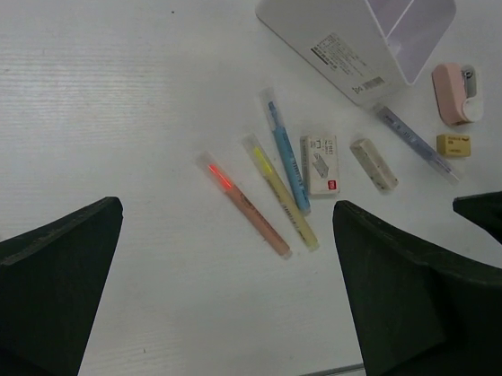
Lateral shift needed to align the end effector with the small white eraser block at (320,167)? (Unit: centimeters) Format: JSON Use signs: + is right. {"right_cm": 7.8}
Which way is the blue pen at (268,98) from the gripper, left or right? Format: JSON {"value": "right"}
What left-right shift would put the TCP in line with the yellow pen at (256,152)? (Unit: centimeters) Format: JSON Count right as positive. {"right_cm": 2.1}
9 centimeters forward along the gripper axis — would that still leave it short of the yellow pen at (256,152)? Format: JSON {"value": true}
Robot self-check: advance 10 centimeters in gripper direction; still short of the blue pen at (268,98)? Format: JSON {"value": true}
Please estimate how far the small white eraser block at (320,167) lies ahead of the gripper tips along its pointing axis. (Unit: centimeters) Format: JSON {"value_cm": 11.7}
